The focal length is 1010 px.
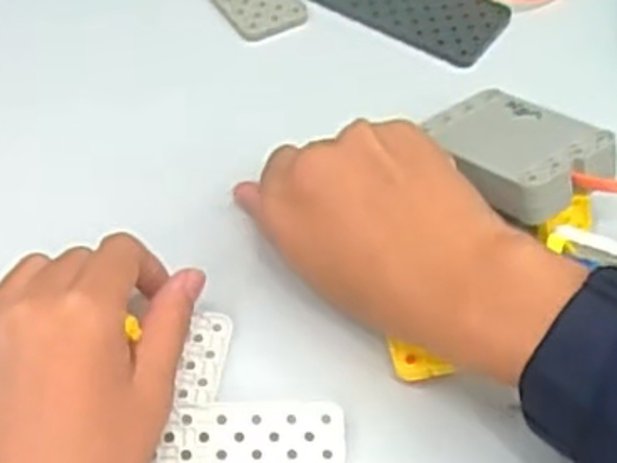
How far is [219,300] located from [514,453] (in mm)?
129

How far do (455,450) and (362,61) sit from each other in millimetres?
210

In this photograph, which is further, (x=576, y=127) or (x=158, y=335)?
(x=576, y=127)

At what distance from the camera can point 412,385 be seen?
38.4cm

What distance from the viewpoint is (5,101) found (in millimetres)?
470

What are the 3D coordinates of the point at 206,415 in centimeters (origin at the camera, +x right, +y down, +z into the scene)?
(-3.7, 6.7, 36.6)

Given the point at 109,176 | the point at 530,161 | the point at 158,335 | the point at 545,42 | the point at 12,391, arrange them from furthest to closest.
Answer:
the point at 545,42 > the point at 109,176 > the point at 530,161 > the point at 158,335 > the point at 12,391

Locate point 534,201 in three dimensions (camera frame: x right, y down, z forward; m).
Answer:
(0.089, -0.012, 0.405)

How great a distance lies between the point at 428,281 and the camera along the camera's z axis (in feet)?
1.165

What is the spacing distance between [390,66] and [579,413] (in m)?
0.226

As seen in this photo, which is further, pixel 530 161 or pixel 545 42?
pixel 545 42

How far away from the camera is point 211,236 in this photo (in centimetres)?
44.0

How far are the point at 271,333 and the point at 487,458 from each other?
95 millimetres

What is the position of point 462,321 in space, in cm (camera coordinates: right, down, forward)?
(5.2, 3.1, 34.8)

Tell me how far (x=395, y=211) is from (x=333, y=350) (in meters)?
0.065

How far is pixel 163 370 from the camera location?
13.86 inches

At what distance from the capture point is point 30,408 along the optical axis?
31.7 centimetres

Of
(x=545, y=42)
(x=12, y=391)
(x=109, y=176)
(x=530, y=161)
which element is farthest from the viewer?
(x=545, y=42)

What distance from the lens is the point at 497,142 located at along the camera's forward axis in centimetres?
42.2

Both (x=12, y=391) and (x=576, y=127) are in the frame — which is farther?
(x=576, y=127)

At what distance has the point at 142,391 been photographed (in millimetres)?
339

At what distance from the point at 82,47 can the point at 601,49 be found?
258mm

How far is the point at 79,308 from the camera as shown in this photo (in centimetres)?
32.6
